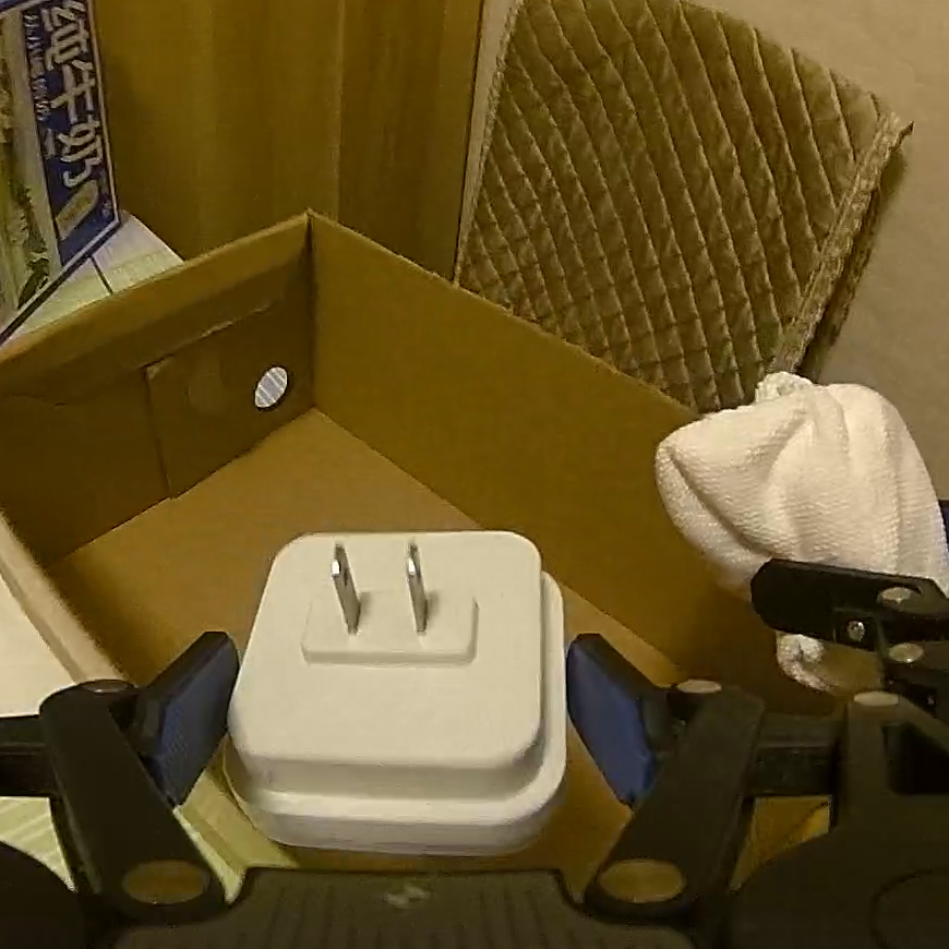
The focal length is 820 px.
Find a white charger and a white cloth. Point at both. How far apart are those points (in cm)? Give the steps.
White charger: pixel (399, 696), depth ≈ 12.6 cm
White cloth: pixel (811, 470), depth ≈ 18.5 cm
Offset across the image ≈ 10.7 cm
Depth offset = 18.5 - 12.6 = 5.9 cm
Distance = √(offset across the image² + depth offset²) = √(10.7² + 5.9²) = 12.2 cm
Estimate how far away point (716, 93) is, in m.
0.628
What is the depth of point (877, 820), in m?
0.061
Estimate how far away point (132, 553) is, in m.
0.395
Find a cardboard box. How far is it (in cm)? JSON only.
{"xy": [132, 484], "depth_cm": 39.8}
